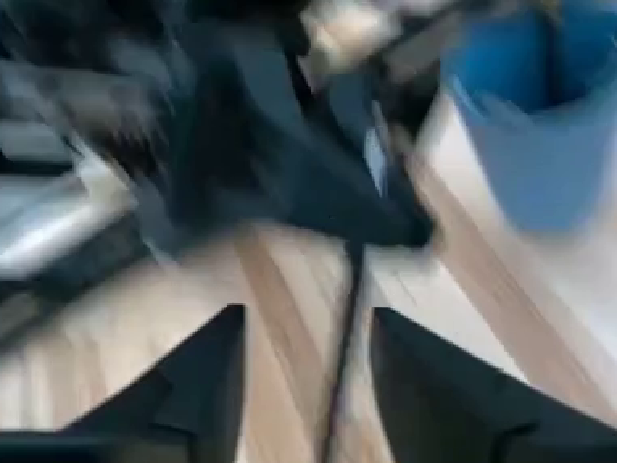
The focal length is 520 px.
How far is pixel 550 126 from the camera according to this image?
243 mm

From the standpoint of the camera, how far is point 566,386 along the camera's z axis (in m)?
0.298

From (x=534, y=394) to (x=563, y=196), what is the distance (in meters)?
0.260

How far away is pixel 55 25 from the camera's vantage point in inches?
6.11

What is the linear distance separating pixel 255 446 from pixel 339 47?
0.373m

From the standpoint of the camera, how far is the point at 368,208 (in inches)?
5.47

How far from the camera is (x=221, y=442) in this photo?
0.248 ft

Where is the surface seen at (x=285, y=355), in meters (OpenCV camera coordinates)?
(-0.017, 0.087, 0.369)

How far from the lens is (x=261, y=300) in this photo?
40.1 cm

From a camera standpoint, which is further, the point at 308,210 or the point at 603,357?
the point at 603,357

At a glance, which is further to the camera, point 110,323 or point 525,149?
point 110,323

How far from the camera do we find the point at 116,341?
1.429ft

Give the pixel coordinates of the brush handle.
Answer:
(339, 368)

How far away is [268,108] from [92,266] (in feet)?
1.172

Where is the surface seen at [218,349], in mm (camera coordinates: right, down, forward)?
(-14, 19, 82)

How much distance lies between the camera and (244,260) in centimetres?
43.0

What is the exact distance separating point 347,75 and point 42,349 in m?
0.414

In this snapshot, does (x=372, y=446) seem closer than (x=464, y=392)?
No
